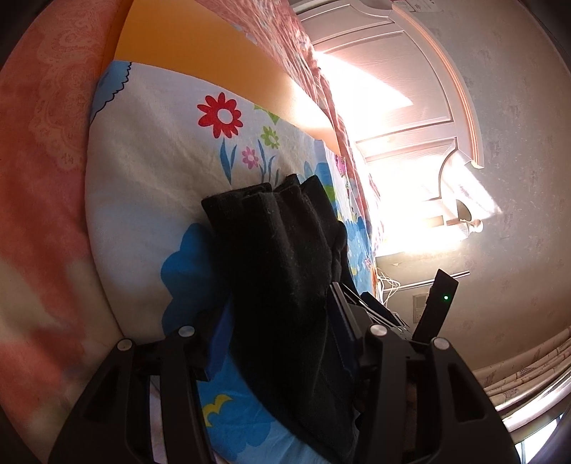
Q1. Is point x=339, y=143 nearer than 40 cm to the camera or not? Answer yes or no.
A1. no

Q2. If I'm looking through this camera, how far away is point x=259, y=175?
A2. 16.5 cm

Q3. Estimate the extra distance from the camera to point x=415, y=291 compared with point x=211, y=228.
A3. 81.2 cm

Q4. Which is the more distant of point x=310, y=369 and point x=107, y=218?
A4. point x=310, y=369

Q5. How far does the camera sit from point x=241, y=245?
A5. 10.4 cm

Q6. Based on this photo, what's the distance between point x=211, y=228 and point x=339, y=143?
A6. 62.4 cm

